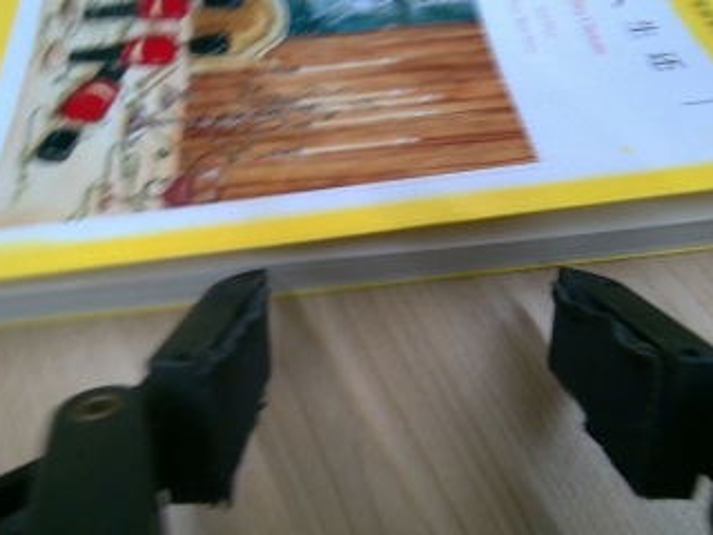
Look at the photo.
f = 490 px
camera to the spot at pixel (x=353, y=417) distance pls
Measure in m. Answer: 0.104 m
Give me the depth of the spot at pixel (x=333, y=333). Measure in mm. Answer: 110 mm
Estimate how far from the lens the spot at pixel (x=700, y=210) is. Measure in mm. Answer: 113 mm
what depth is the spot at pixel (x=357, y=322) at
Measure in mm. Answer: 112 mm
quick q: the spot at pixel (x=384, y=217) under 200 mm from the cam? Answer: Yes
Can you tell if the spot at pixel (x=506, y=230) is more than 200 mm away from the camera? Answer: No
